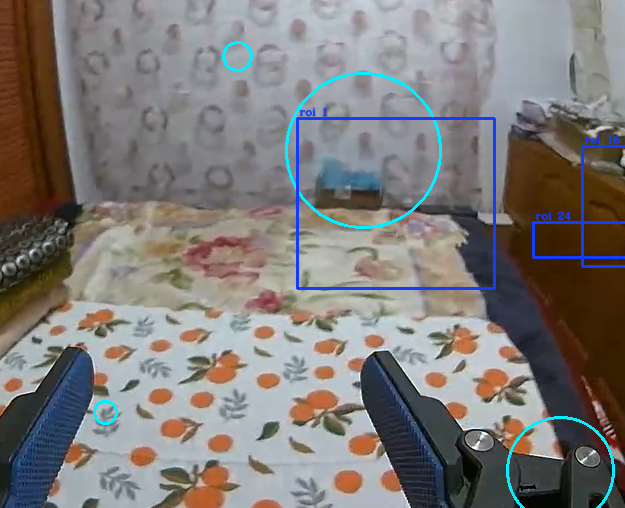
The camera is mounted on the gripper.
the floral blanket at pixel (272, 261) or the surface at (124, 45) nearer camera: the floral blanket at pixel (272, 261)
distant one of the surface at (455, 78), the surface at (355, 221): the surface at (455, 78)
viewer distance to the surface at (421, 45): 1.84 m
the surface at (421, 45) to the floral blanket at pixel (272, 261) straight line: 1.40 m
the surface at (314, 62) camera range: 1.92 m
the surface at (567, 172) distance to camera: 1.49 m
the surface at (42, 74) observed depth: 1.14 m
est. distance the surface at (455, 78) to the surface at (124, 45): 1.73 m
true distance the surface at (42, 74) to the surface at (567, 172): 2.07 m
